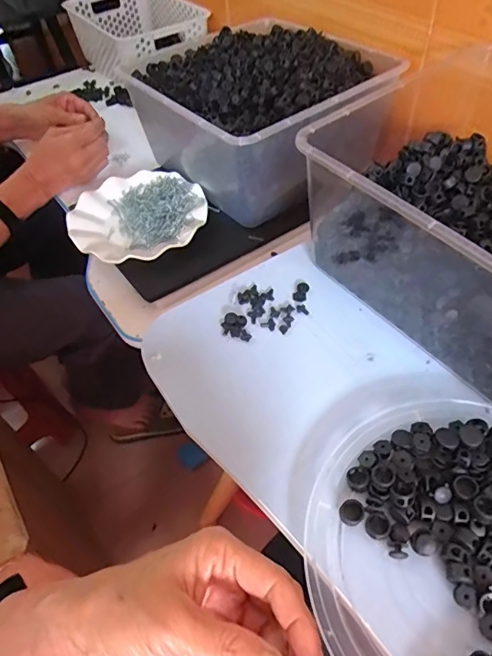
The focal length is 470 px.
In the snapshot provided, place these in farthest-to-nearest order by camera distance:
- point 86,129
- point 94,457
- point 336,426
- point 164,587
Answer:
point 94,457 → point 86,129 → point 336,426 → point 164,587

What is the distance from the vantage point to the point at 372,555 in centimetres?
33.1

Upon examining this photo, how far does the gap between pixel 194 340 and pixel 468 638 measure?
1.008 feet

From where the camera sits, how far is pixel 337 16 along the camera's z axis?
0.682 metres

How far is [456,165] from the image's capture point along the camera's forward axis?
51.9cm

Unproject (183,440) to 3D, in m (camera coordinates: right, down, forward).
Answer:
(-0.150, 0.273, 1.134)

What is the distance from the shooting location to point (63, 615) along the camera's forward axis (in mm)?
226

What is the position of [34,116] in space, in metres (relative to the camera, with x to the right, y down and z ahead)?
(-0.367, -0.367, 0.812)

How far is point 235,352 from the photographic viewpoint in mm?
442

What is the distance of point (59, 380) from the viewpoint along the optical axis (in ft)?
3.953

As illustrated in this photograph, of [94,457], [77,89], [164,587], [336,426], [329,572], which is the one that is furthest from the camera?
[94,457]

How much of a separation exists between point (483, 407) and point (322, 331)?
152 millimetres

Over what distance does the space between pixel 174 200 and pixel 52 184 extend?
20.0 cm

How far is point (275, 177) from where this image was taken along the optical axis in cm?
58.6

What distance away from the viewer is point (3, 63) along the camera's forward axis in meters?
1.252

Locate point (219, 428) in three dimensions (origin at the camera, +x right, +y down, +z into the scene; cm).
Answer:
(-2.3, 8.7, 40.4)

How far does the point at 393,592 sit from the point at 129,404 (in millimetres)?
858

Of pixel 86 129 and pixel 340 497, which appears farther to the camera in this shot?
pixel 86 129

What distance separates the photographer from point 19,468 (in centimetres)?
106.5

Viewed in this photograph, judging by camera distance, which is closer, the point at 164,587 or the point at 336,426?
the point at 164,587

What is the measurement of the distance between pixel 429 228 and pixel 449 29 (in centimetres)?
37.8

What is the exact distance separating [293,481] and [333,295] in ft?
0.639

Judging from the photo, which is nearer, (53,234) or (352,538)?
(352,538)
